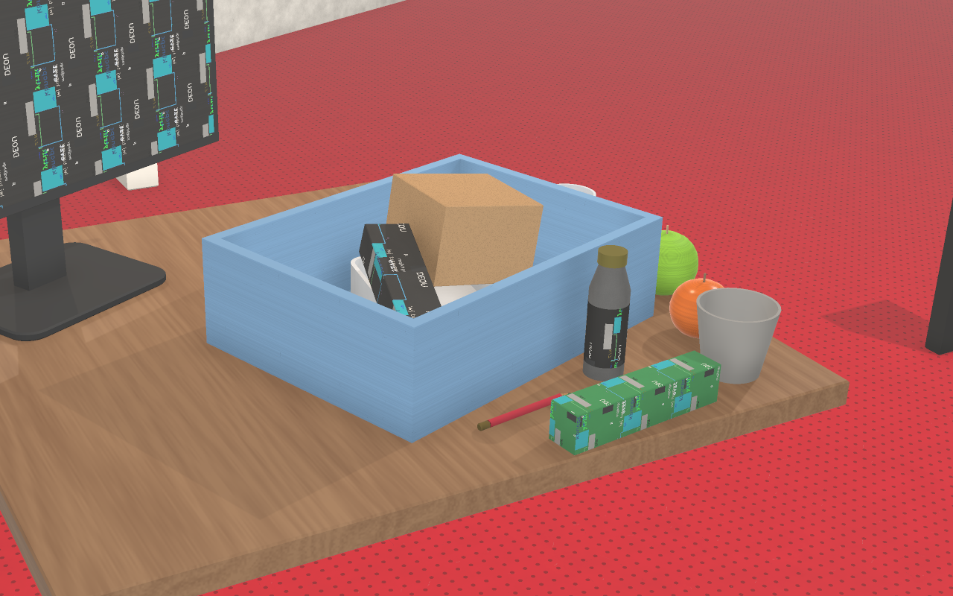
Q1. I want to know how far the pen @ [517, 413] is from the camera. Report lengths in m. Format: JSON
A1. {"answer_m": 1.35}

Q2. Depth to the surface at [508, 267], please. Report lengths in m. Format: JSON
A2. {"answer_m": 1.51}

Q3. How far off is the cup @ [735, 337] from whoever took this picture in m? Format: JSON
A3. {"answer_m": 1.40}

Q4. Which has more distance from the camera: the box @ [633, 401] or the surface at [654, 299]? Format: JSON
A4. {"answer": "surface at [654, 299]"}

